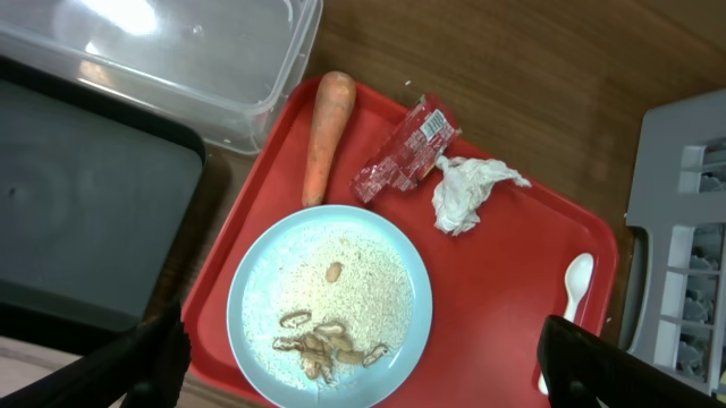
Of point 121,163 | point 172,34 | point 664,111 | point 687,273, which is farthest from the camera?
point 664,111

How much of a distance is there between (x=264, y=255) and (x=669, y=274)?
0.419 metres

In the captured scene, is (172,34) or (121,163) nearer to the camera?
(121,163)

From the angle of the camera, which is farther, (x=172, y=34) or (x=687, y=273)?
(x=687, y=273)

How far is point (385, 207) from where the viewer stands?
1.216 feet

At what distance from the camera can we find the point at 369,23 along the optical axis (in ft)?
1.303

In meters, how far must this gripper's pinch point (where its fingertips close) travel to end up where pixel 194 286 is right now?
0.256

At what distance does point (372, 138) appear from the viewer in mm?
376

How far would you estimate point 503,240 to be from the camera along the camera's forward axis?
40.2 centimetres

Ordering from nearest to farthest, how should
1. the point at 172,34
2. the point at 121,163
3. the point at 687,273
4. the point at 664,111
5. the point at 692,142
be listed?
the point at 121,163, the point at 172,34, the point at 687,273, the point at 692,142, the point at 664,111

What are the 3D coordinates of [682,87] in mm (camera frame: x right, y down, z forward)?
(445, -164, 508)

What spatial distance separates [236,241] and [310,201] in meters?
0.075

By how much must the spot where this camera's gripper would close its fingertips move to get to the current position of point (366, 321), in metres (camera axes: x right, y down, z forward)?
(0.004, 0.075, 0.250)

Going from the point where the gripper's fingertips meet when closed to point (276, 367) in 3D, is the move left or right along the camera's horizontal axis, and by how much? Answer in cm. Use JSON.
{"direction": "left", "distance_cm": 7.6}

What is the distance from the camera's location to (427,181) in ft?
1.265

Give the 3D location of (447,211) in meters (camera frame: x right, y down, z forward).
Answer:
(0.083, 0.006, 0.365)

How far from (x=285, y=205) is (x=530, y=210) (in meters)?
0.271

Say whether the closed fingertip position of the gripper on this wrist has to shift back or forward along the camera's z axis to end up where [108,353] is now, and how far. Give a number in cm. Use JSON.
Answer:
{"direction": "back", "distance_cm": 2.4}

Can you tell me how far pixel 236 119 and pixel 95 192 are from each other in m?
0.147

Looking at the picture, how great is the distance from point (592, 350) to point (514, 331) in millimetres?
355

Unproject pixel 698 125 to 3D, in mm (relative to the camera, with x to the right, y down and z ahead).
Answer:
(379, -91, 412)

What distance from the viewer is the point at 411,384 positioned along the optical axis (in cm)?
35.6

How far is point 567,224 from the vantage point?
1.399 feet

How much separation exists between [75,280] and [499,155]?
42.3 centimetres

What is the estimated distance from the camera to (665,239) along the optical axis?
0.401 metres

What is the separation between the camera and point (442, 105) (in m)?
0.377
